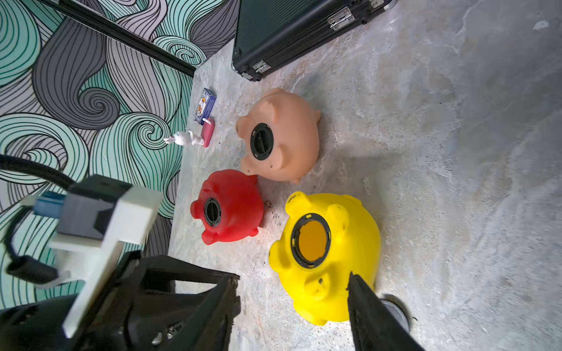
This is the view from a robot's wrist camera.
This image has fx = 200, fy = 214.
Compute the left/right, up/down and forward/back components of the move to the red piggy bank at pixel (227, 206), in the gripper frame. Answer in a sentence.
Move the gripper 0.090 metres left, 0.087 metres down and 0.182 metres forward.
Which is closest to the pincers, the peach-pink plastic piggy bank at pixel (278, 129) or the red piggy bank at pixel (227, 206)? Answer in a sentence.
Between the peach-pink plastic piggy bank at pixel (278, 129) and the red piggy bank at pixel (227, 206), the closer to the fingers is the peach-pink plastic piggy bank.
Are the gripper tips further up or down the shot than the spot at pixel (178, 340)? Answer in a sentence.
In the shot, the gripper tips appear further up.
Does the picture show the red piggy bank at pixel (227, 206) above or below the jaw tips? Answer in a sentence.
In the picture, the red piggy bank at pixel (227, 206) is above the jaw tips.
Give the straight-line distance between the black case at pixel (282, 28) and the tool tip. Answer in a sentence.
Measured from the fingertips, the black case is 0.338 metres away.
